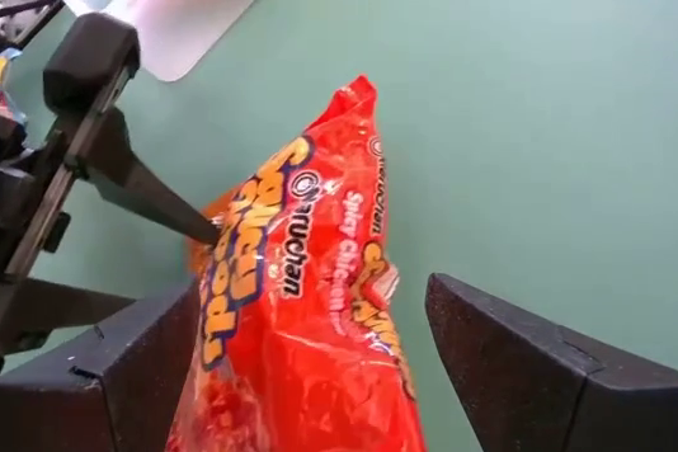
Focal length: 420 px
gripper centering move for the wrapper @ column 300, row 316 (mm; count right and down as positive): -6, +12
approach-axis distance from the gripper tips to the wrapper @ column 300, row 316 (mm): 11
